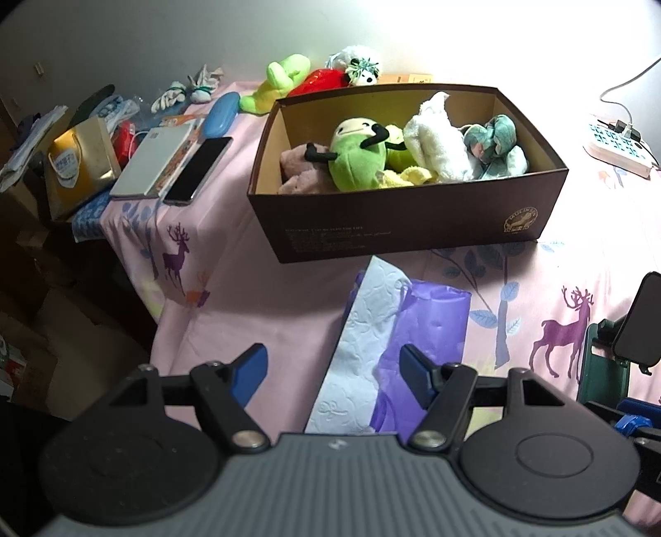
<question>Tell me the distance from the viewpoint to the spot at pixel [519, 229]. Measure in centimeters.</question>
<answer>30.5 centimeters</answer>
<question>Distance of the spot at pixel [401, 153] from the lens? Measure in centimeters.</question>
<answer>35.4 centimeters</answer>
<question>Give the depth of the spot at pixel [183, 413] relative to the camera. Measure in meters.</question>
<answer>0.258 meters</answer>
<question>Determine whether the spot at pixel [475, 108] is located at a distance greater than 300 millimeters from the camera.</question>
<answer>yes</answer>
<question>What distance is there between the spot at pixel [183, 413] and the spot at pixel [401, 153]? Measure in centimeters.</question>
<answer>38.3 centimeters</answer>
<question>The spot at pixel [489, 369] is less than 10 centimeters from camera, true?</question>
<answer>no</answer>
